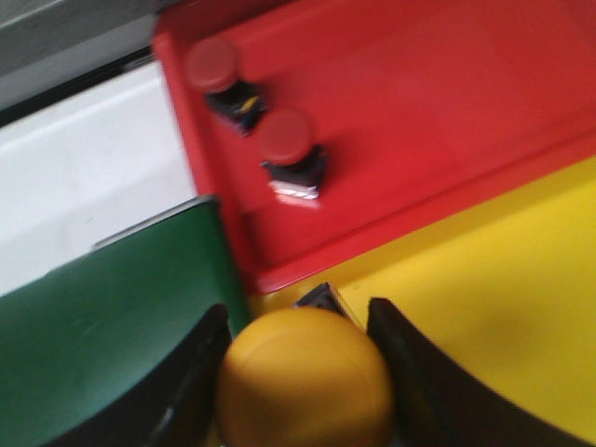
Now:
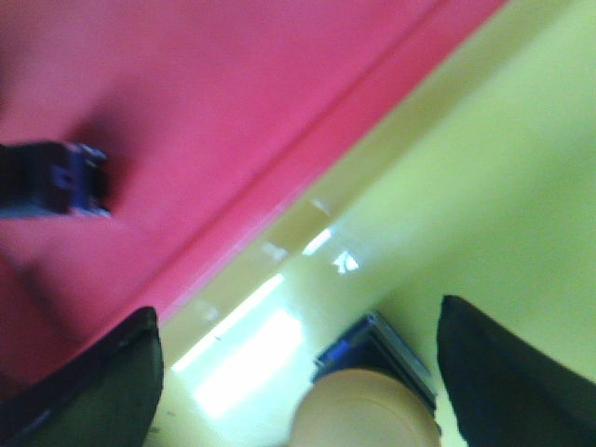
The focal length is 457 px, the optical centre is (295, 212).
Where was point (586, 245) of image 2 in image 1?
[595, 291]
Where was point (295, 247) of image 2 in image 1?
[429, 246]
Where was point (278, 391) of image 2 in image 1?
hidden
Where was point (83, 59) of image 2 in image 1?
[328, 108]
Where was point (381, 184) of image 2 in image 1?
[488, 227]
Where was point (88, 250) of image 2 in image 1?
[297, 213]
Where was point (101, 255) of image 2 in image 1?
[304, 218]
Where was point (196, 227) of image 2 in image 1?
[369, 218]
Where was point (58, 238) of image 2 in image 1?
[279, 200]
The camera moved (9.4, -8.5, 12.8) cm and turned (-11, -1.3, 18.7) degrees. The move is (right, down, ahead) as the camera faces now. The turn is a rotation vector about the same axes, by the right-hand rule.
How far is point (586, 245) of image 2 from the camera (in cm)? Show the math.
Same point in image 1: (595, 291)
Lens distortion: small
Corrected for the turn = (595, 291) rotated by (11, 1.3, -18.7) degrees = (607, 101)
Parallax in y = 101 - 245 = -144 px
Pixels from centre = 101 - 212 = -111 px
Depth = (focal length × move down - pixels from centre × move ahead) / parallax = (457 × (-8.5) - (-111) × 12.8) / (-144) = (-3884.5 - (-1420.8)) / (-144) = -2463.7 / (-144) = 17.1 cm
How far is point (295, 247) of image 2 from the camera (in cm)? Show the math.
Same point in image 1: (429, 246)
Lens distortion: small
Corrected for the turn = (429, 246) rotated by (11, 1.3, -18.7) degrees = (432, 112)
Parallax in x = 432 - 295 = 137 px
Pixels from centre = 432 - 295 = 137 px
Depth = (focal length × move right - pixels from centre × move ahead) / parallax = (457 × 9.4 - 137 × 12.8) / 137 = (4295.8 - 1753.6) / 137 = 2542.2 / 137 = 18.6 cm
